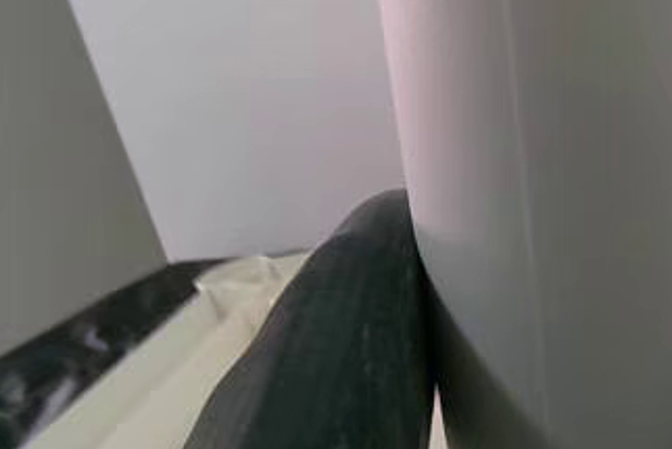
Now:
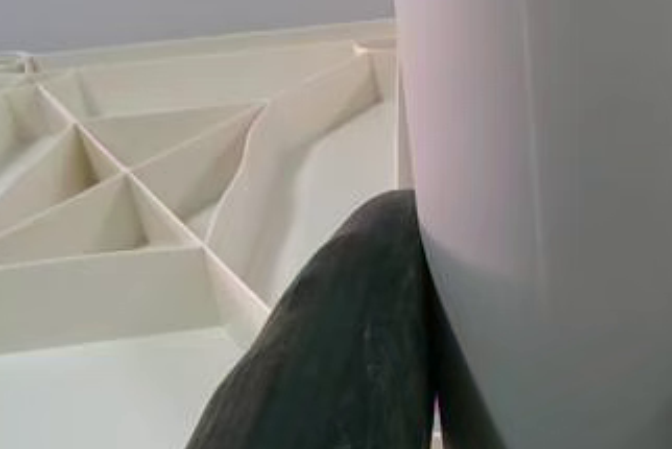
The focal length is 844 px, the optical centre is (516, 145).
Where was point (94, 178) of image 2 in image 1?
hidden
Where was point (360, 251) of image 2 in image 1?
on the gripper
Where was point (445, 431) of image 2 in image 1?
on the gripper
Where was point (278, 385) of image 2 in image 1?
on the gripper
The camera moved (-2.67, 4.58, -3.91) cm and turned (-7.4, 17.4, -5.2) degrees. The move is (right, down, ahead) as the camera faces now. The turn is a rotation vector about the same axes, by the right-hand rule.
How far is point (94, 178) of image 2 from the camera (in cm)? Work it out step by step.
In image 1: hidden, so can't triangulate
Depth by eye ~ 41.3 cm
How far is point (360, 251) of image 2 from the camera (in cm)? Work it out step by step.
In image 1: it moves with the camera, so can't triangulate
Depth by eye ~ 7.5 cm
